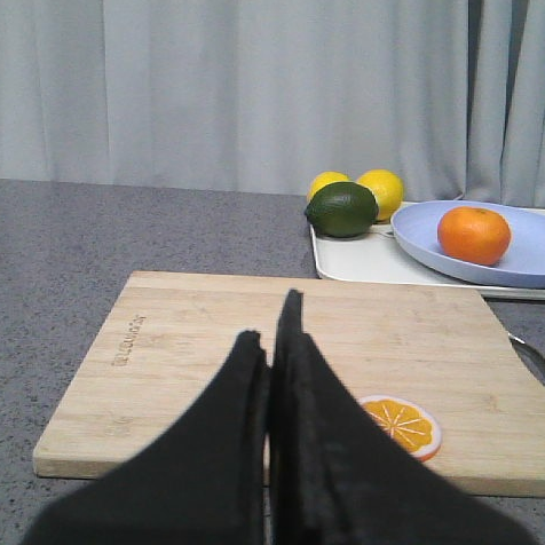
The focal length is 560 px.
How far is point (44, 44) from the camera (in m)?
0.753
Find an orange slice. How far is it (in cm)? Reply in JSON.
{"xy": [408, 424], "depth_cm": 35.2}
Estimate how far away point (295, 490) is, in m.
0.080
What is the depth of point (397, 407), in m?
0.367
